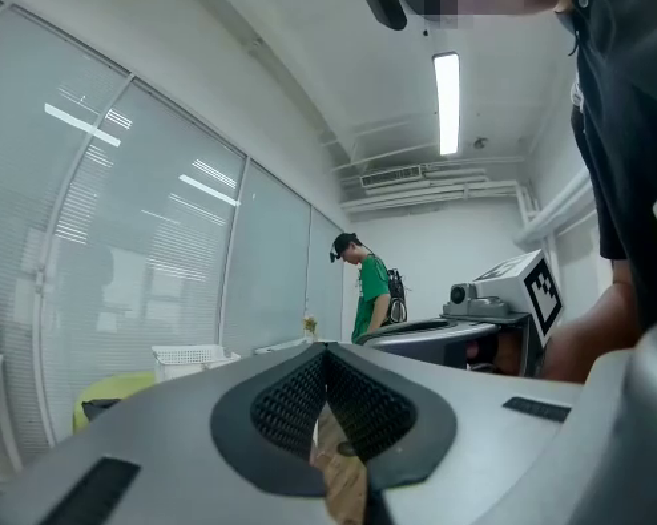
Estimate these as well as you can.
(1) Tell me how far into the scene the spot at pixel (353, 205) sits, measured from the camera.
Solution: The spot at pixel (353, 205) sits about 324 centimeters away.
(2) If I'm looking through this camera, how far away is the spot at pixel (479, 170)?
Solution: Close to 232 centimeters.
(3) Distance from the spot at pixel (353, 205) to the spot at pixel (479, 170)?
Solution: Looks like 203 centimeters.
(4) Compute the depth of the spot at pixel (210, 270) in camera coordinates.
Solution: I'd say 128 centimeters.
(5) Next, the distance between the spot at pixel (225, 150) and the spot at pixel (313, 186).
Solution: I get 130 centimeters.
